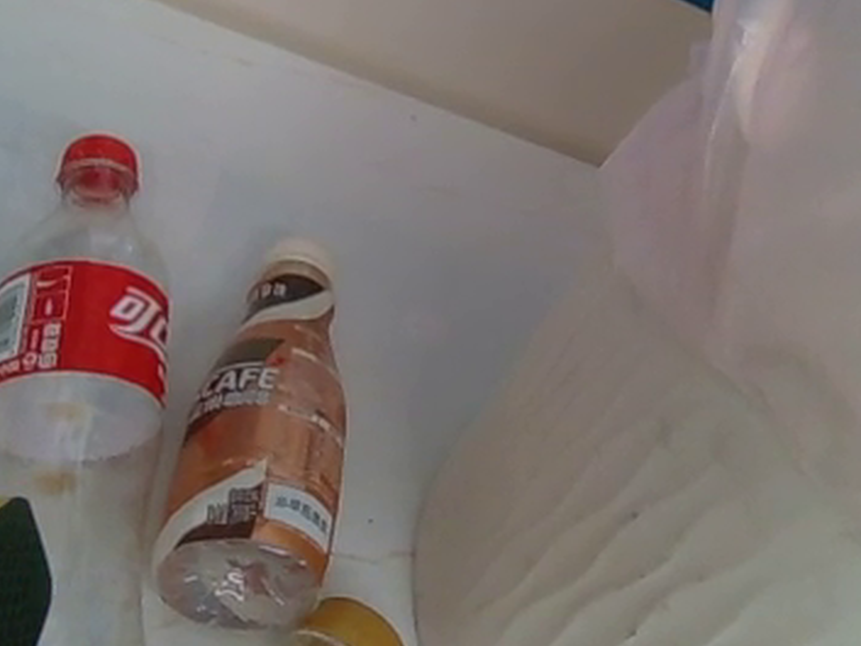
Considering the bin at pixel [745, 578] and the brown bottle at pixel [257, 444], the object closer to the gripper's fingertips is the bin.
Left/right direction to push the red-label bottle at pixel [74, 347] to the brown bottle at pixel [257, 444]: right.
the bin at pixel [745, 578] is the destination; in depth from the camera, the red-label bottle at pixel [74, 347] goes closer
